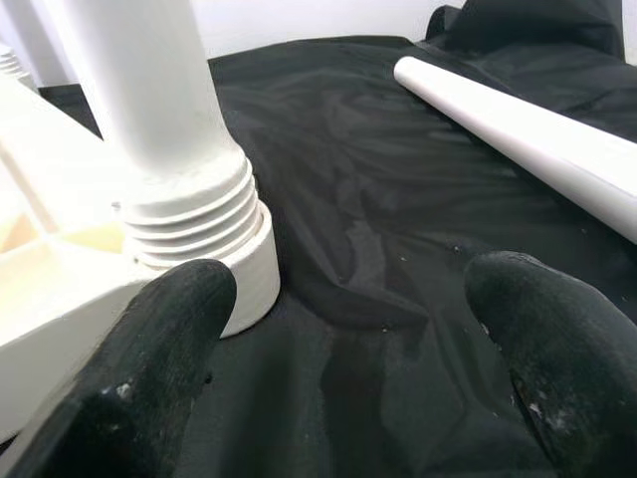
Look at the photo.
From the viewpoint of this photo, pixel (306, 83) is forty-one centimetres away.
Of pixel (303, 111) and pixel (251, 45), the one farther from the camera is pixel (251, 45).
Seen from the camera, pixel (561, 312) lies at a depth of seven centimetres.
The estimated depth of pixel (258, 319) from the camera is seventeen centimetres.
